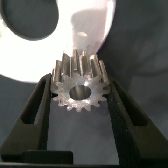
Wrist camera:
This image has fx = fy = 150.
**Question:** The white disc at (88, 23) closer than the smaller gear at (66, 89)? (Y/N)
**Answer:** N

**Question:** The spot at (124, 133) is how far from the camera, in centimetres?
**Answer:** I'd estimate 8.3 centimetres.

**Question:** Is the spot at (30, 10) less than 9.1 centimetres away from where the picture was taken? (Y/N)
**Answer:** N

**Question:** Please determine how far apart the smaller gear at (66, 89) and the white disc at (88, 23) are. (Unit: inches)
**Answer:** Roughly 2.6 inches.

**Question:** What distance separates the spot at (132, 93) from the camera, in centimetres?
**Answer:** Roughly 18.8 centimetres from the viewpoint.

